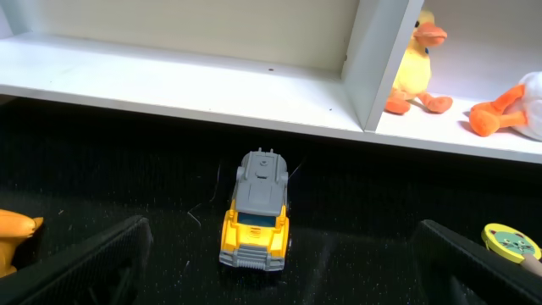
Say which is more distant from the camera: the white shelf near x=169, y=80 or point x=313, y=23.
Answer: point x=313, y=23
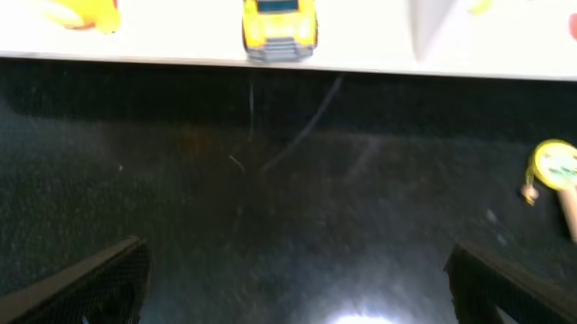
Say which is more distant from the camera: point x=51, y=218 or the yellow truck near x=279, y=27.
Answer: point x=51, y=218
